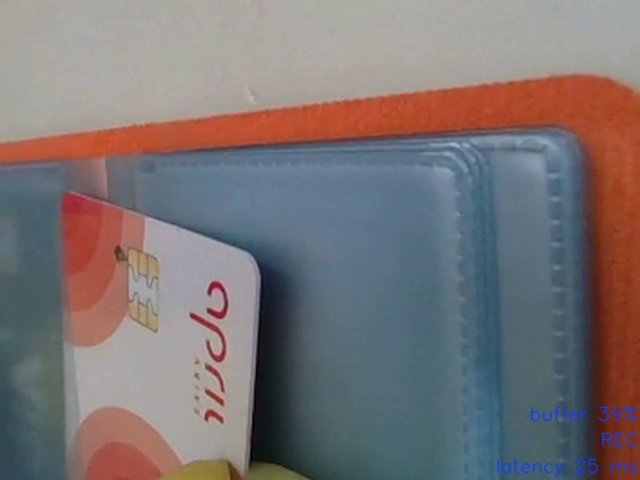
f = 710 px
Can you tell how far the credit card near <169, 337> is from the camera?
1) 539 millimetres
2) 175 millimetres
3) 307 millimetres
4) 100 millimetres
4)
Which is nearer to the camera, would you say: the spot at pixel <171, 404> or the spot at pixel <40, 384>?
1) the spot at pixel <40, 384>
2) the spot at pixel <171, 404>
2)
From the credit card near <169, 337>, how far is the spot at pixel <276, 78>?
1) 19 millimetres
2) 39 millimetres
2)
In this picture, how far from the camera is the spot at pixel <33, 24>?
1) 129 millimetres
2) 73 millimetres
1)
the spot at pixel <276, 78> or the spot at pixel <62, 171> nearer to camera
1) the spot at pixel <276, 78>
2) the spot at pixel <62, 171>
1)
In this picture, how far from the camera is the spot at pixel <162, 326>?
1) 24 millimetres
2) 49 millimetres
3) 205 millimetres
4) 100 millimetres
4)
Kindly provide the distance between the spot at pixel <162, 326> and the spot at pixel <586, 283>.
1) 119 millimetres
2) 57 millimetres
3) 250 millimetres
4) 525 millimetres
2)
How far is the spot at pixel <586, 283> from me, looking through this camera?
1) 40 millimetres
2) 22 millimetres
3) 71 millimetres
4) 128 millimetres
3)
